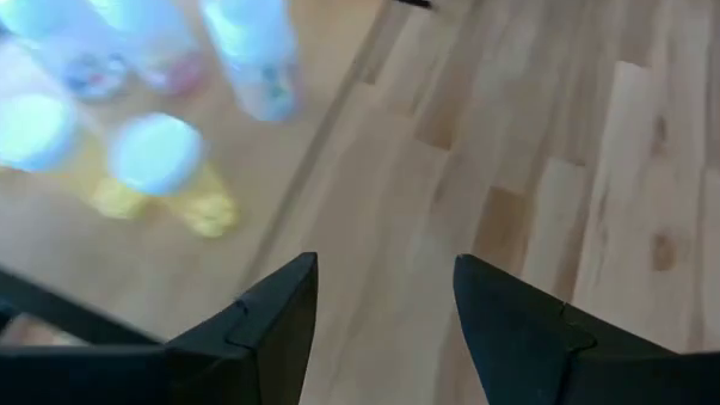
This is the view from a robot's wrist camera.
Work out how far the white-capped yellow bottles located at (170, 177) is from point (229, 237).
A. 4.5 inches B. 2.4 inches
B. 2.4 inches
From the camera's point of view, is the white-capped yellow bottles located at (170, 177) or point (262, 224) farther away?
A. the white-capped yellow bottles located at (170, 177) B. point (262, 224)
B. point (262, 224)
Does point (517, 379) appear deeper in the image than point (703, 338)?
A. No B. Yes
A. No
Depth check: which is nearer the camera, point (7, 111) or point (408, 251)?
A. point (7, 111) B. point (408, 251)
A. point (7, 111)
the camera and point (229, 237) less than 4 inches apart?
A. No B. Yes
A. No
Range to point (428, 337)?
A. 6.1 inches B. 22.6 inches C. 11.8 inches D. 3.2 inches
C. 11.8 inches
